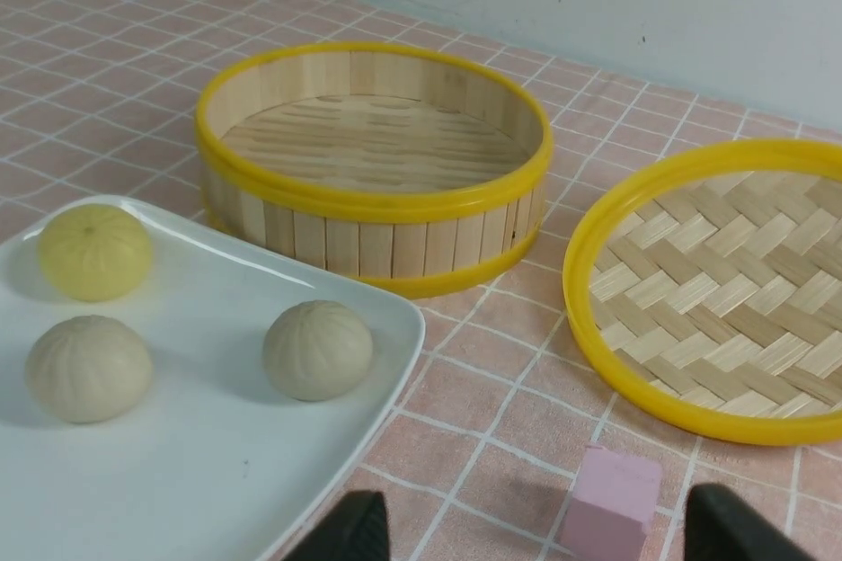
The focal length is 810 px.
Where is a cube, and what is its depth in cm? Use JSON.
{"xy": [611, 509], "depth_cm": 33.1}
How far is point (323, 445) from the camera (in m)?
0.378
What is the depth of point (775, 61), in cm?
73.2
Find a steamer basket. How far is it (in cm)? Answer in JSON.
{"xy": [375, 145], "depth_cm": 56.6}
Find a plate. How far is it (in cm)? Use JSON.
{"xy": [95, 527], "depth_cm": 33.3}
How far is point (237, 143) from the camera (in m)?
0.542
